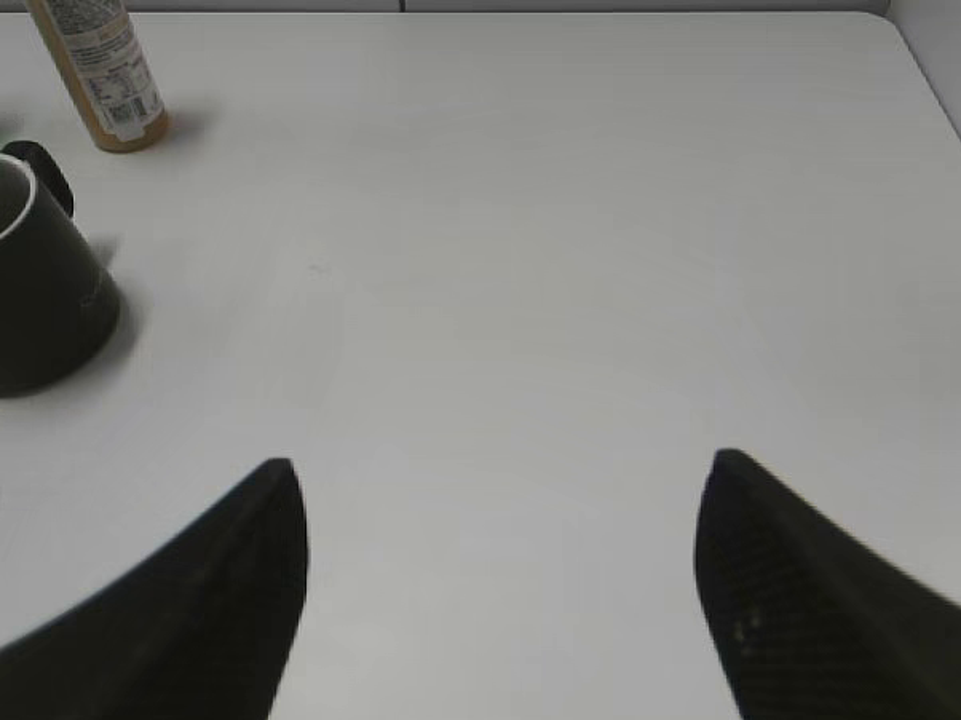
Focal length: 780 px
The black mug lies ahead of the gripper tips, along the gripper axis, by 25.8 cm.
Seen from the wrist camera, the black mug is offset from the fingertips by 20.8 cm left.
